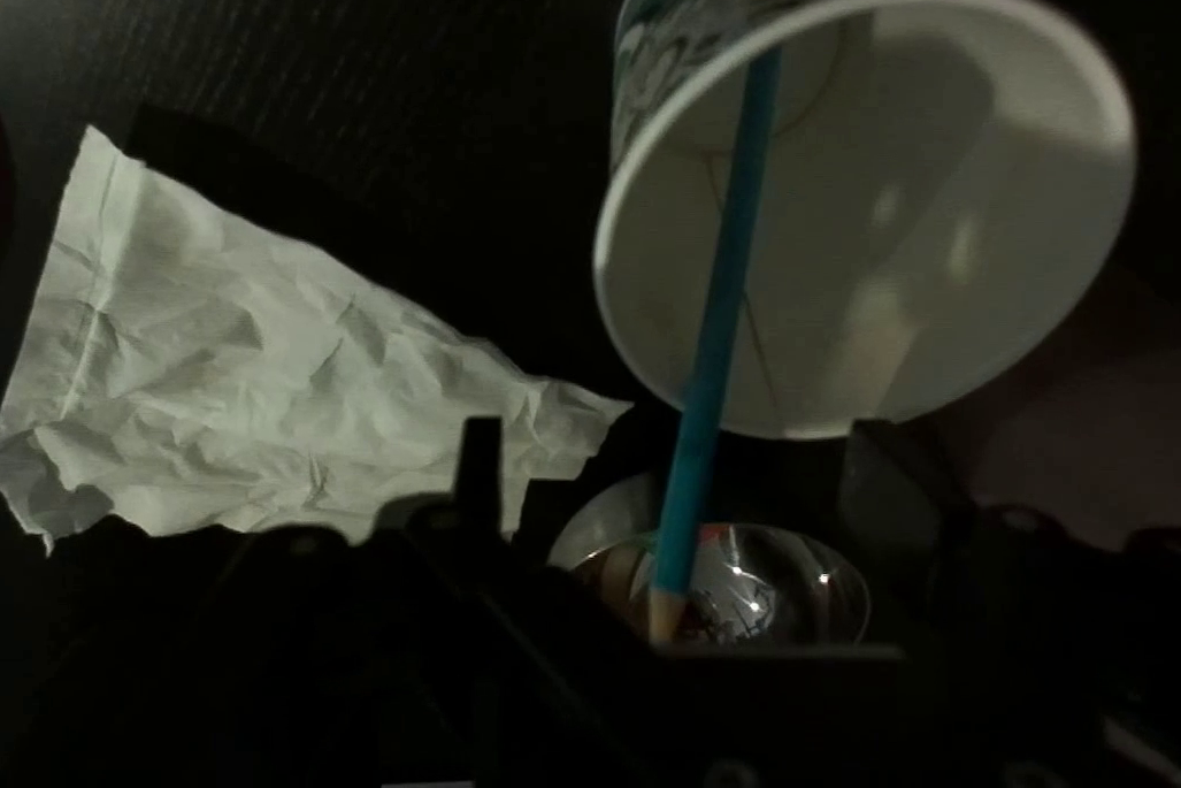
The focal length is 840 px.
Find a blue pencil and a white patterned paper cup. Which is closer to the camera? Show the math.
Blue pencil: at (715, 328), depth ≈ 16.1 cm
White patterned paper cup: at (867, 223), depth ≈ 19.0 cm
Depths: 16.1 < 19.0
Closer to the camera: blue pencil
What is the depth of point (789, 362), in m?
0.18
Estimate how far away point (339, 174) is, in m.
0.26
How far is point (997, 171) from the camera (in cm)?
16.1
